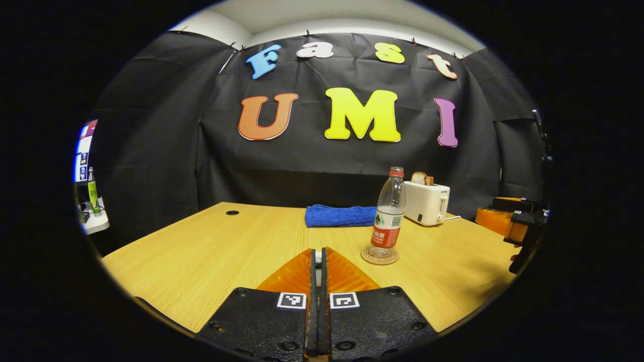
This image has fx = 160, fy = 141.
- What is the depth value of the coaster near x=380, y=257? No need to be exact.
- 11in from the camera.
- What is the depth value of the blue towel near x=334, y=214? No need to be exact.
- 21in from the camera.
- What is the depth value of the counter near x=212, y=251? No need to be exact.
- 10in from the camera.
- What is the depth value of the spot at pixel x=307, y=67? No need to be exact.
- 25in from the camera.
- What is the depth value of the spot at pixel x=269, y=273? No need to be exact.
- 9in from the camera.
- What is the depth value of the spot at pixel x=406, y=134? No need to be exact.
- 23in from the camera.
